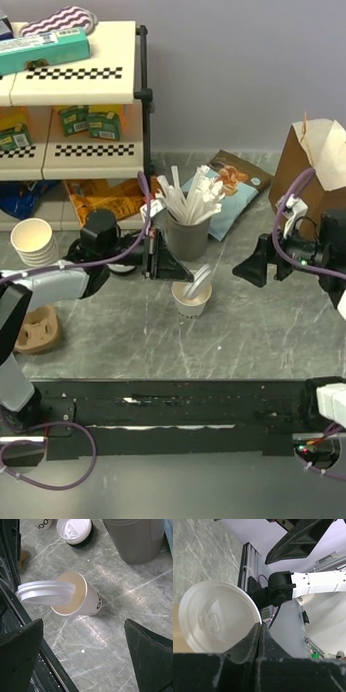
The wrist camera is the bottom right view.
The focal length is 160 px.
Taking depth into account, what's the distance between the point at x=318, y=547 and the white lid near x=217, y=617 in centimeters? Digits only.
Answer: 67.7
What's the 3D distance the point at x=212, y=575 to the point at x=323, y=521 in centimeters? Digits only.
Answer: 31.1
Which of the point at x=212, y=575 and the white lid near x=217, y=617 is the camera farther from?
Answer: point at x=212, y=575
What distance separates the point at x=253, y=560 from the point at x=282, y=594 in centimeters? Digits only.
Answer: 28.4
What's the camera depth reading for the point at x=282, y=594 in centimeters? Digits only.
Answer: 44.4
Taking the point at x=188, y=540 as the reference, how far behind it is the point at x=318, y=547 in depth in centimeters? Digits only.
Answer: 31.1
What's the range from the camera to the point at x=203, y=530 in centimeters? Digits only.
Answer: 45.7
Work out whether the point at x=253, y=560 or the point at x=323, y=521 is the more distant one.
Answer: point at x=253, y=560
